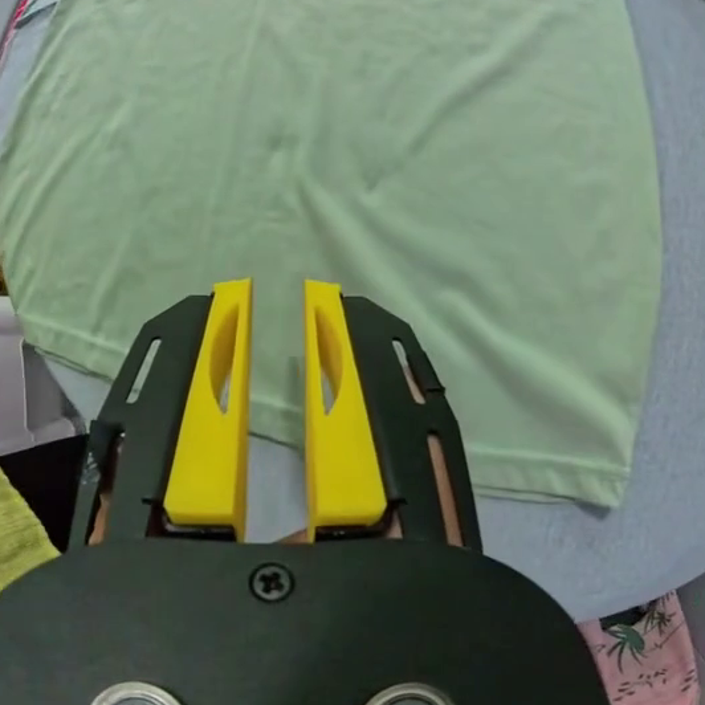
What is the depth value of point <536, 528>? Answer: 0.274 meters
How far is point <496, 77> from me, looking through this camera? Answer: 0.243 meters
For this image, determine the depth of point <399, 164>. Answer: 0.257 meters
How far is point <206, 168> from me, looking through this camera? Answer: 0.268 meters
